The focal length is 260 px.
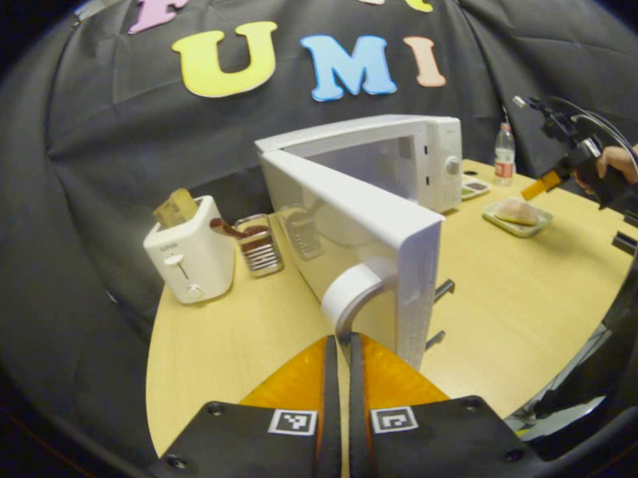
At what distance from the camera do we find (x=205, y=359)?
0.355m

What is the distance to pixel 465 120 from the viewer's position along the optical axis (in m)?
0.951

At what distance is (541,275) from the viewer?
33.8 centimetres

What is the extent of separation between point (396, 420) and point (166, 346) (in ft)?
1.562

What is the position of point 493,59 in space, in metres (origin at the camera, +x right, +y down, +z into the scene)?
(0.782, -0.942, 0.680)

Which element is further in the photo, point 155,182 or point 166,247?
point 155,182

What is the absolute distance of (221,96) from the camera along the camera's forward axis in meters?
0.615

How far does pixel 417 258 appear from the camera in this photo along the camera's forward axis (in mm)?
132

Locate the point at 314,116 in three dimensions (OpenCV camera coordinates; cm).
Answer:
(-2.3, -45.6, 75.4)

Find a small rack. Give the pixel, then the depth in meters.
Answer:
(261, 249), 0.509 meters

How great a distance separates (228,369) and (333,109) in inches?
33.99

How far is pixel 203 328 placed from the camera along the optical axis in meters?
0.422

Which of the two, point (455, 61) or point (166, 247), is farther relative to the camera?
point (455, 61)

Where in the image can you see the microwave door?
(351, 234)

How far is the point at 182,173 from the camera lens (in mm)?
664

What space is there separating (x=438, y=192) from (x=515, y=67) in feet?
3.107

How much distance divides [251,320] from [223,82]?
732mm

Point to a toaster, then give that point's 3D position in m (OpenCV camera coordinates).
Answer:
[190, 255], at (-0.233, 0.036, 0.423)

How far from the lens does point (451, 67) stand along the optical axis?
2.635 ft

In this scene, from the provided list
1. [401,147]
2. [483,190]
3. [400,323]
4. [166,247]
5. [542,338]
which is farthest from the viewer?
[483,190]
